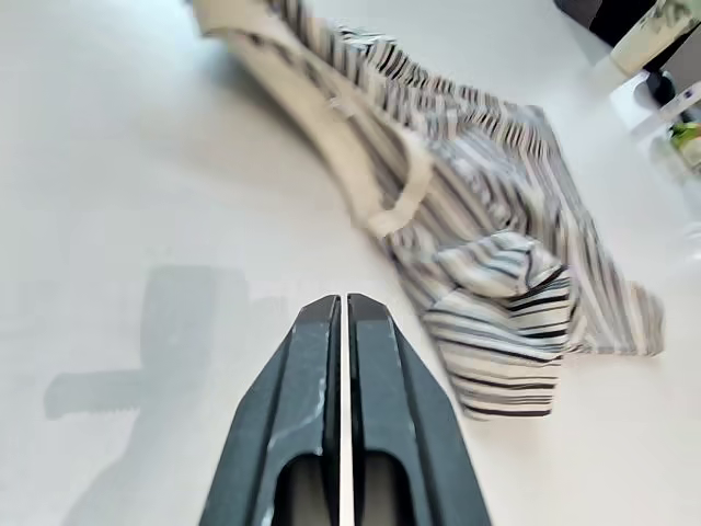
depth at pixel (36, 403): 5 inches
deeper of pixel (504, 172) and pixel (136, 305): Pixel (504, 172)
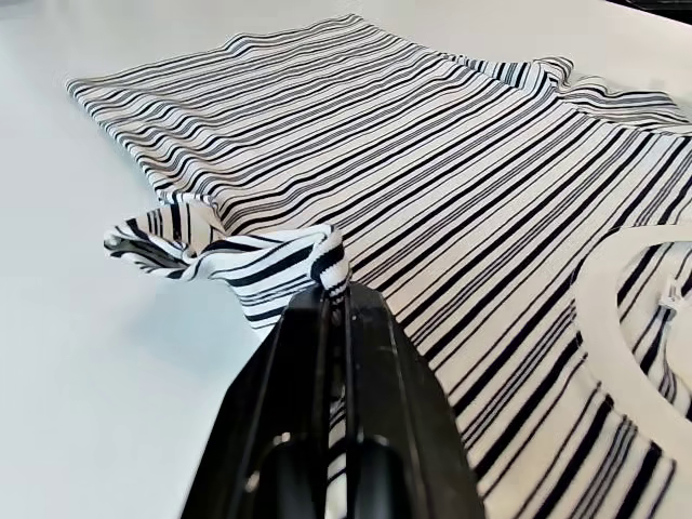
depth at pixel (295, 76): 12 inches
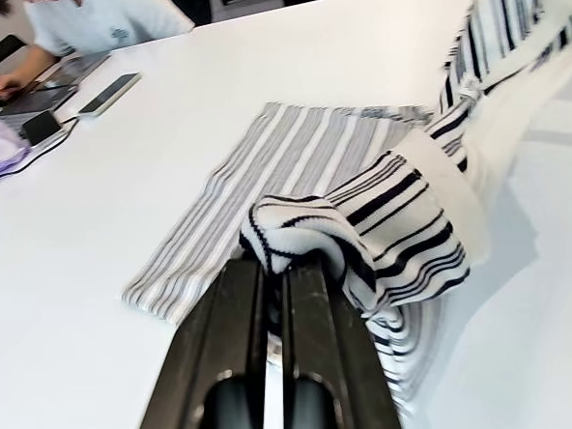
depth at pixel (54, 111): 30 inches
